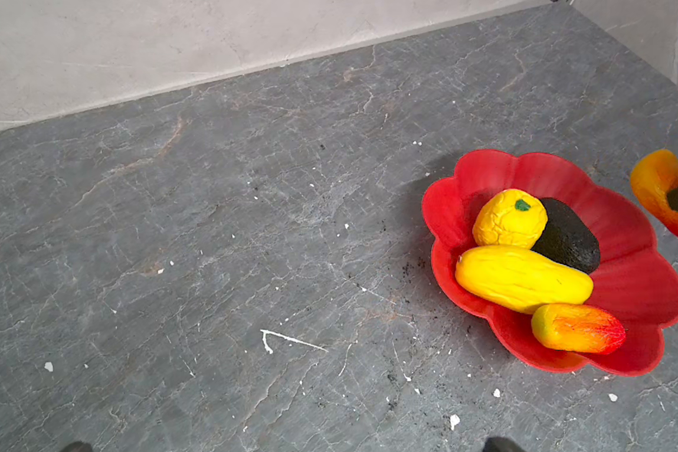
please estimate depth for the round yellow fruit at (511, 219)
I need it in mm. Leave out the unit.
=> 413
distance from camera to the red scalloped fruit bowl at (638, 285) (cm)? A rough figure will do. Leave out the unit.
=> 41
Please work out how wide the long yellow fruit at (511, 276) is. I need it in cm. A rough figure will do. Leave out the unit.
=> 6
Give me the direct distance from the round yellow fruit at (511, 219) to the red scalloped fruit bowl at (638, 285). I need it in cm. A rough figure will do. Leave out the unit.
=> 15
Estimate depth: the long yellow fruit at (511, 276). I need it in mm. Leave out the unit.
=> 391
